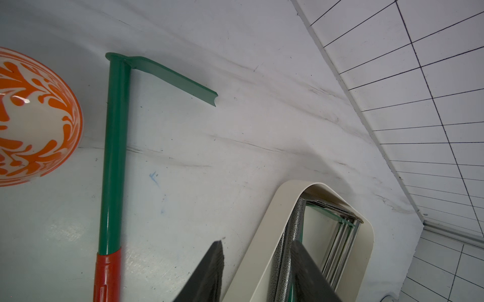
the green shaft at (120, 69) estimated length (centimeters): 23
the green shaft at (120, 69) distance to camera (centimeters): 21
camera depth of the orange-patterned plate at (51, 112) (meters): 0.19
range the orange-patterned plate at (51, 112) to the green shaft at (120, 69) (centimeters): 8
